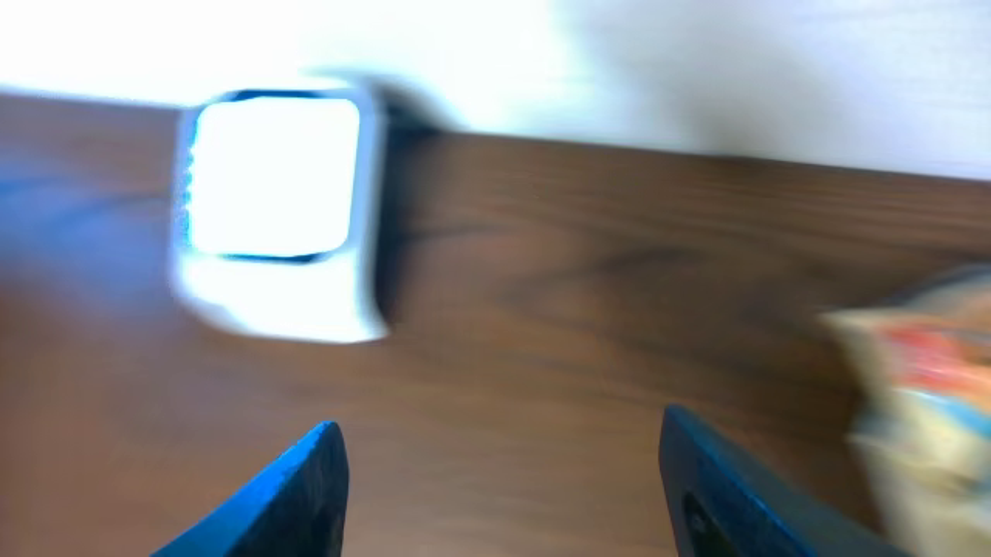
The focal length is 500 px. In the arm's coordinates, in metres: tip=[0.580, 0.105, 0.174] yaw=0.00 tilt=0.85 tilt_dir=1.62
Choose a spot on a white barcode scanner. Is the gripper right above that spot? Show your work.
White barcode scanner: at (281, 141)
Spot straight below the gripper: (514, 485)
Gap right in the picture ≈ -0.115 m
Gap up in the picture ≈ 0.161 m
Picture right, in the arm's axes = (cos(yaw), sin(yaw)) = (cos(0.00), sin(0.00)) = (1.000, 0.000)
Picture up, in the arm's axes = (-sin(yaw), cos(yaw)) = (0.000, 1.000)
Move = gap right × picture right + gap up × picture up = -0.115 × (1.000, 0.000) + 0.161 × (0.000, 1.000) = (-0.115, 0.161) m
Goal = tip + move = (0.580, 0.105) + (-0.115, 0.161) = (0.465, 0.266) m
Distance to move = √((-0.115)² + 0.161²) = 0.198 m
Lined up (within 0.02 m)? 0.198 ≥ 0.02, so no
